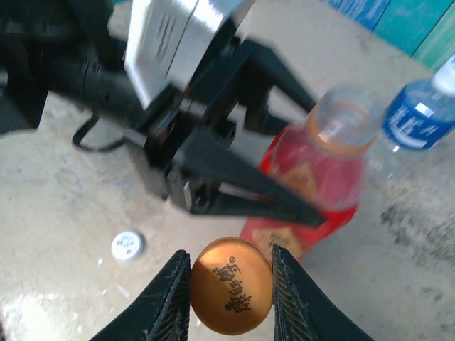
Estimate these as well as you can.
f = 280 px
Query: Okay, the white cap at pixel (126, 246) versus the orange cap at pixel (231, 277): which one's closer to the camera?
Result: the orange cap
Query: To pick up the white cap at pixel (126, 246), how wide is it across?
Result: 3.2 cm
